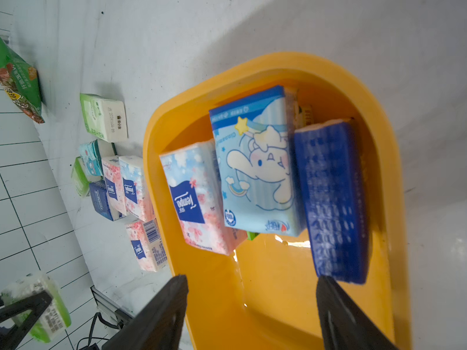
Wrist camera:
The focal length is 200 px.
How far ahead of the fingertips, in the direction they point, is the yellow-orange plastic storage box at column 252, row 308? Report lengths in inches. 2.8 in
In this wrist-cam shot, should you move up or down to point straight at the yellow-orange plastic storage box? Down
